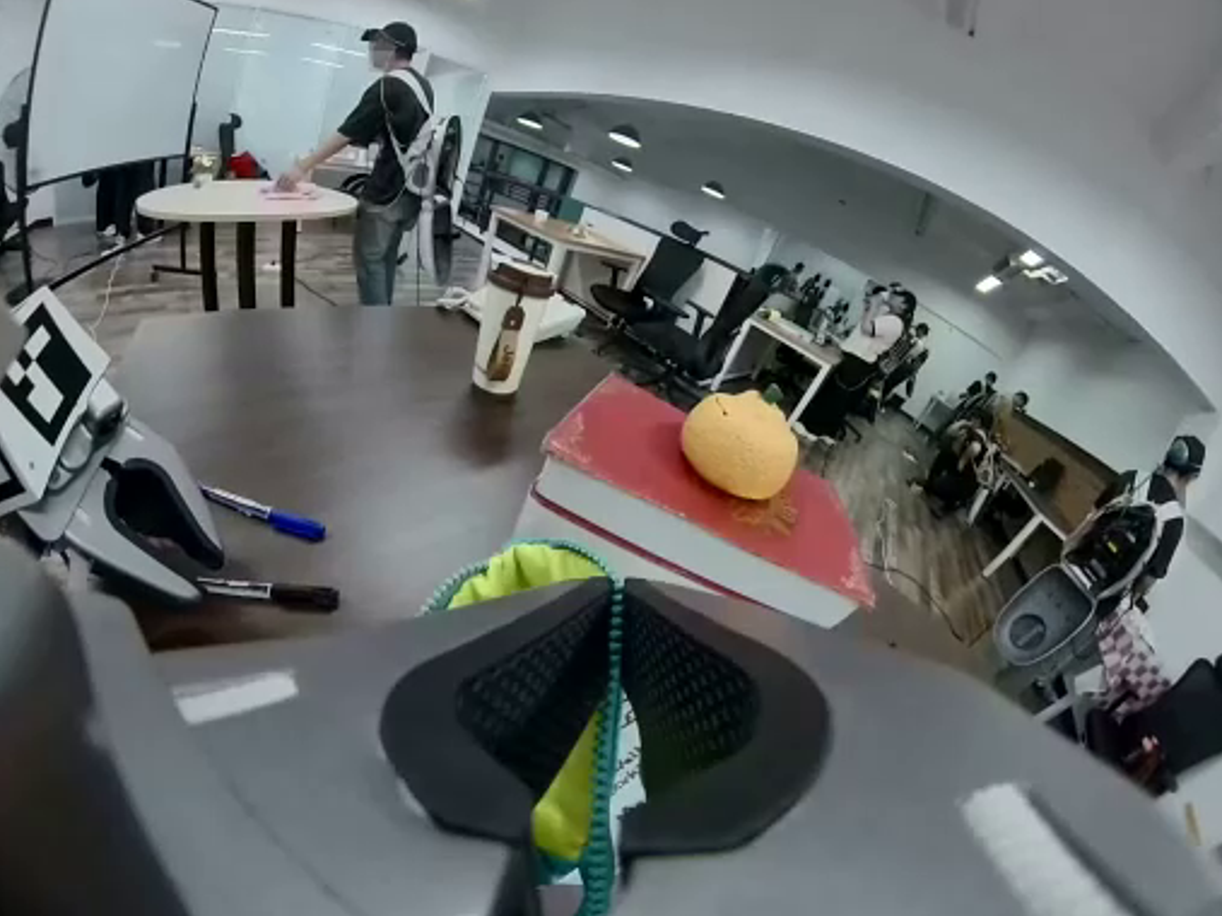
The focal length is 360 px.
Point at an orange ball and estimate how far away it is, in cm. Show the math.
Pixel: (736, 444)
Endpoints: (699, 401), (784, 487)
Apparent size = sqrt((784 - 699)**2 + (487 - 401)**2) = 121 px
True size ~ 9.7 cm
Depth = focal length * true size / apparent size = 360 * 9.7 / 121 = 28.9 cm
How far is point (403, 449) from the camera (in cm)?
35.8
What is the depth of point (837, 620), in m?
0.24
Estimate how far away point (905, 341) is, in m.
2.50
